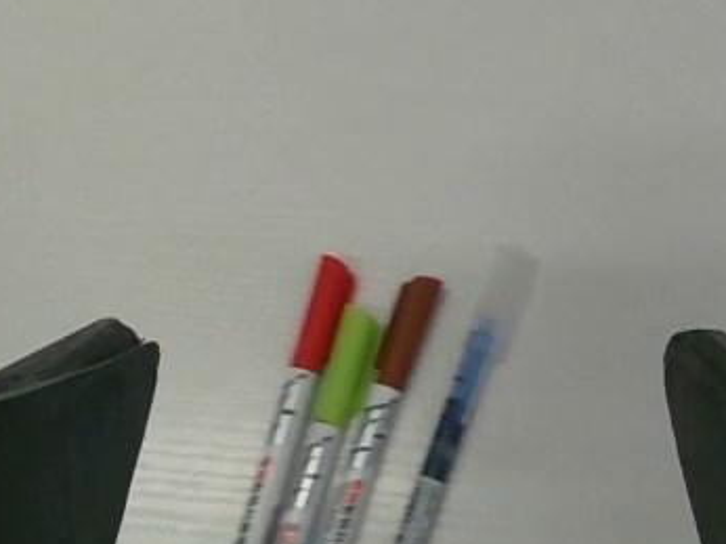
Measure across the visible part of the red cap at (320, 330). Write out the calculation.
Real span ≈ 4.1 cm
Edge pixels: (309, 371), (341, 260)
Apparent span = √((341 − 309)² + (371 − 260)²) = 116 px
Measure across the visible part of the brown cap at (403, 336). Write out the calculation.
Real span ≈ 4.0 cm
Edge pixels: (385, 386), (426, 278)
Apparent span = √((426 − 385)² + (386 − 278)²) = 116 px
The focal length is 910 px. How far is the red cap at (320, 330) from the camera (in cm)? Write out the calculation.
Depth = focal length × real span ÷ apparent span = 910 × 4.1 ÷ 116 = 32.2 cm
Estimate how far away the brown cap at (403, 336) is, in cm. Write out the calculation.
Depth = focal length × real span ÷ apparent span = 910 × 4.0 ÷ 116 = 31.4 cm
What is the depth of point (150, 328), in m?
0.327
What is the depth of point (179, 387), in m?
0.319
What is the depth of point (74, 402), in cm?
11.7
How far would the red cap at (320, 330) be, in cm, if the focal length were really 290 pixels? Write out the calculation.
Depth = focal length × real span ÷ apparent span = 290 × 4.1 ÷ 116 = 10.2 cm
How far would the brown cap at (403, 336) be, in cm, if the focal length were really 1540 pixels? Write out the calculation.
Depth = focal length × real span ÷ apparent span = 1540 × 4.0 ÷ 116 = 53.1 cm
